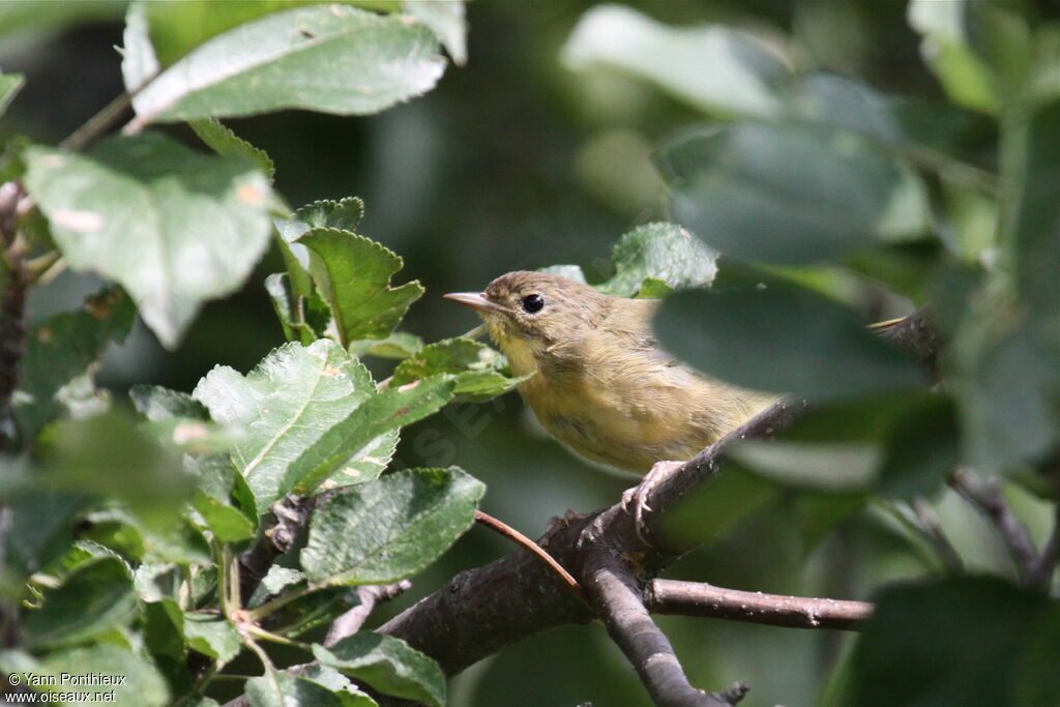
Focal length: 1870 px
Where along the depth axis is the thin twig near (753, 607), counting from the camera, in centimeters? Approx. 49.4 centimeters
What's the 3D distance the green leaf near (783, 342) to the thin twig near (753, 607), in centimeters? Approx. 18.8 centimeters
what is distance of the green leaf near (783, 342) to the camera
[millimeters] Approx. 320 millimeters
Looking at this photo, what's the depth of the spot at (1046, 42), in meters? Approx. 0.324 meters
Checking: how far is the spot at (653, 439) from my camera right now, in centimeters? Approx. 70.6 centimeters
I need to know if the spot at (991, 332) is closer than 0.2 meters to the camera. No
